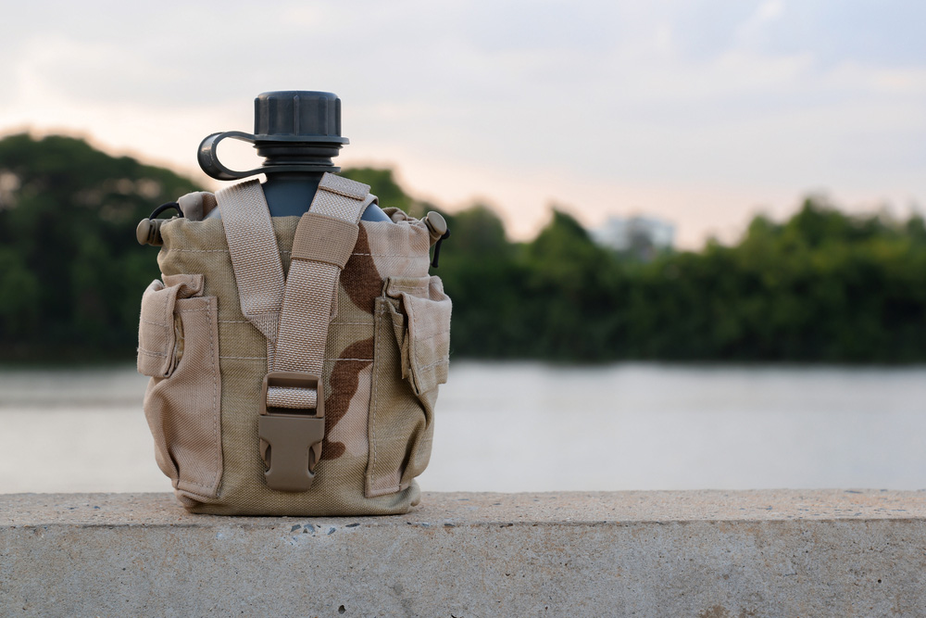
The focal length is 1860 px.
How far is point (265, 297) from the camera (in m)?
0.924
